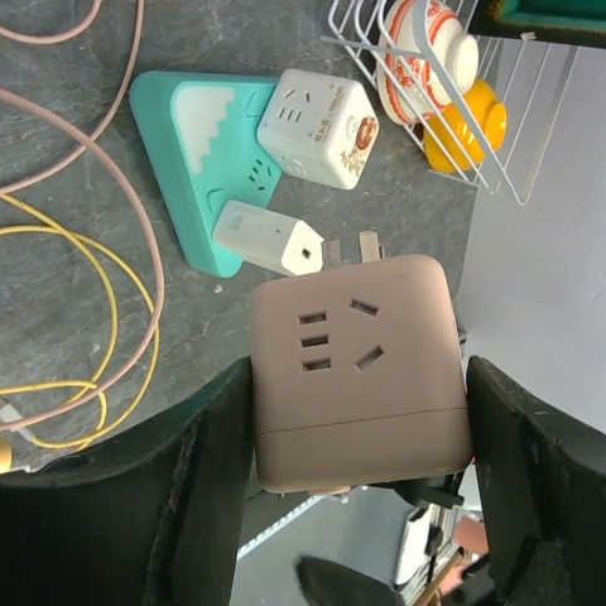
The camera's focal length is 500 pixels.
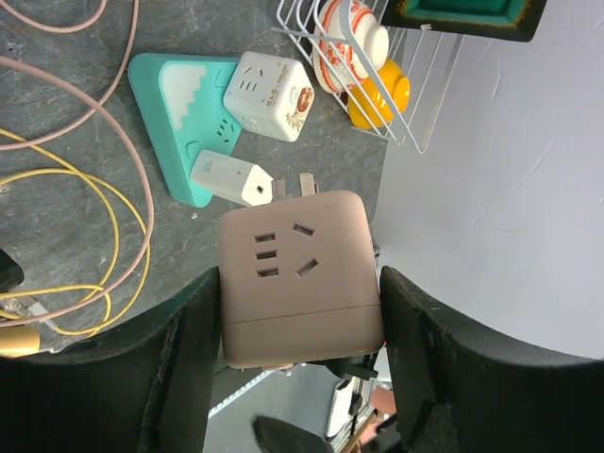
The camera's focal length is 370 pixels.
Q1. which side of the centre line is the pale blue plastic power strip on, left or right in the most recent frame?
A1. Left.

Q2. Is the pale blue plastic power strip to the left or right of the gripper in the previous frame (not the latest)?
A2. Left.

